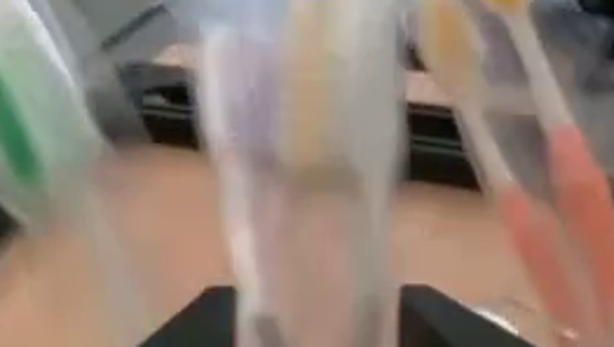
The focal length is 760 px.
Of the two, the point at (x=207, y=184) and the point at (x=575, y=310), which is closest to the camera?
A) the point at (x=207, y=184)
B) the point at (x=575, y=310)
B
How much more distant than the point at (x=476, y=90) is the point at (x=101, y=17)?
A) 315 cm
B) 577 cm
A
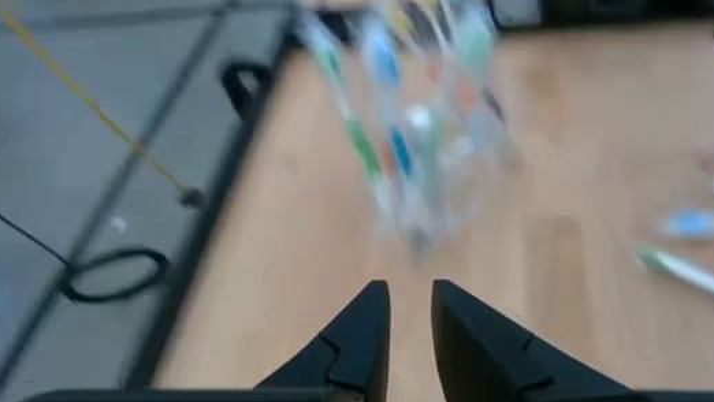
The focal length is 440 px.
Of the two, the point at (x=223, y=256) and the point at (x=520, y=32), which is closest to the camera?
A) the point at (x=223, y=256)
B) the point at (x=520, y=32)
A
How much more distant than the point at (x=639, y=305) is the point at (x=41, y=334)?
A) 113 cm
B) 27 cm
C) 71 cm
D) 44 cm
A
